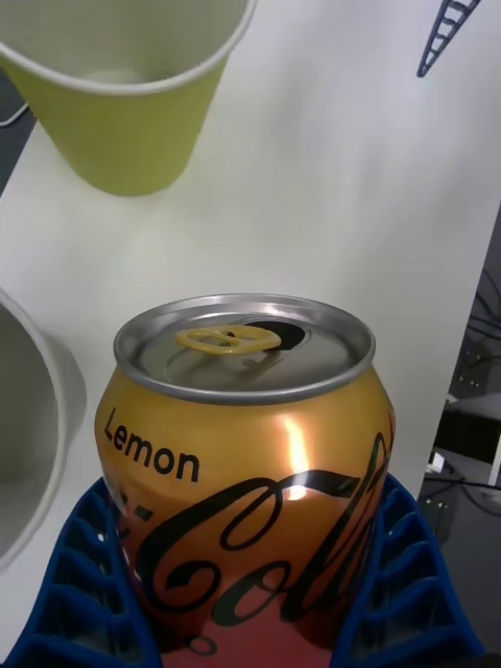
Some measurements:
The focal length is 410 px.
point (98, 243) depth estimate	48 centimeters
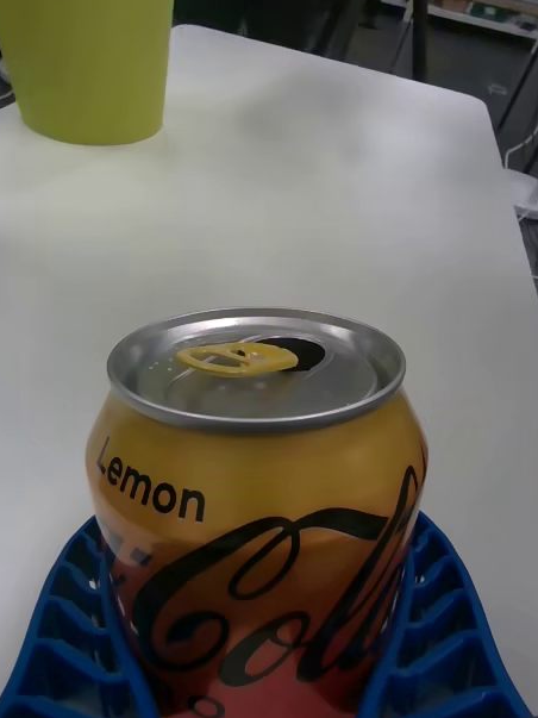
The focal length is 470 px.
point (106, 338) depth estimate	32 centimeters
